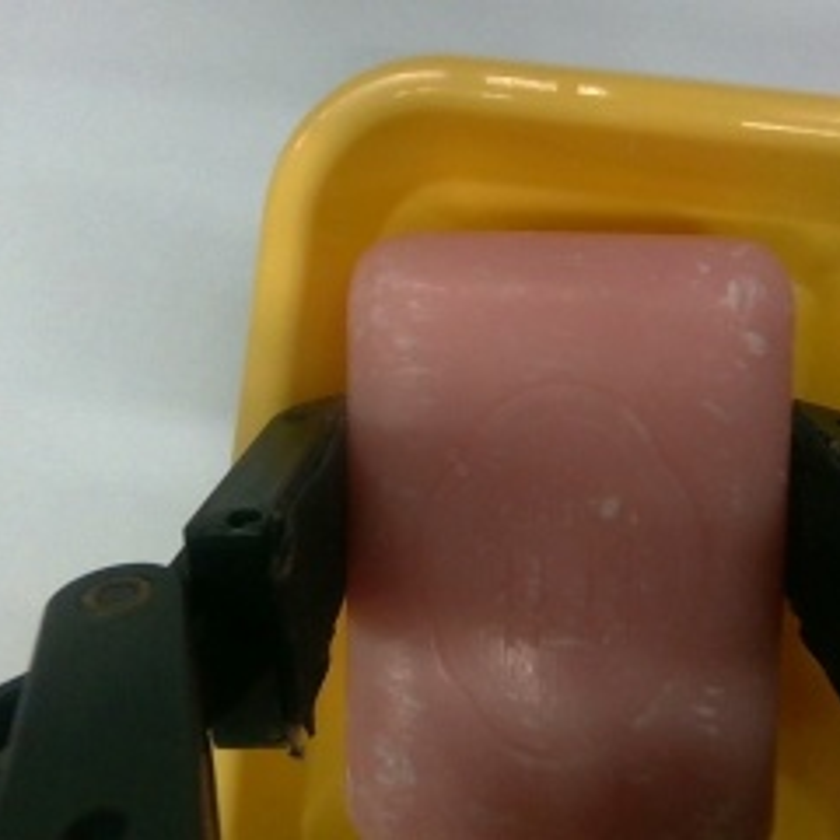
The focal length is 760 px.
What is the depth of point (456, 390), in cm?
7.5
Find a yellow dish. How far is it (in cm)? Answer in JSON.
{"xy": [453, 145], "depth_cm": 9.8}
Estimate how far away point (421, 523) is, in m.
0.076
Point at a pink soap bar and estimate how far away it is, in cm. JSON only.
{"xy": [572, 358], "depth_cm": 7.4}
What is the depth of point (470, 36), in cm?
12.5
